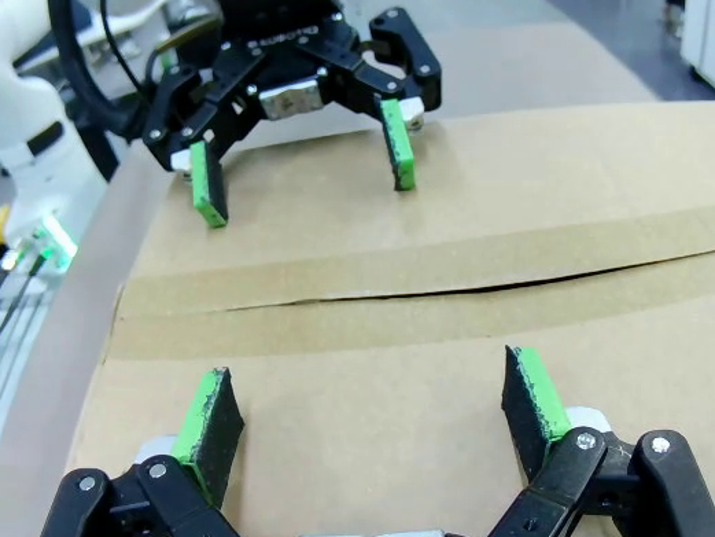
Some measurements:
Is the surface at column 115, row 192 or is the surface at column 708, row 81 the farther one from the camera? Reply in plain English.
It would be the surface at column 708, row 81.

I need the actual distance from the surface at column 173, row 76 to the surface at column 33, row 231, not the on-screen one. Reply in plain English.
I'd say 18.0 inches.

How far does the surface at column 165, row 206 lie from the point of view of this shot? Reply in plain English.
Looks like 9.7 inches.

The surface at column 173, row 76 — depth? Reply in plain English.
It's about 9.6 inches away.

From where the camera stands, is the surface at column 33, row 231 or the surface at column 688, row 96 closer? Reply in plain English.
The surface at column 33, row 231 is in front.

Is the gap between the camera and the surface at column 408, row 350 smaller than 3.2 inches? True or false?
false

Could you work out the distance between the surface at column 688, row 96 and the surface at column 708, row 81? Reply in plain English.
They're about 7.8 inches apart.

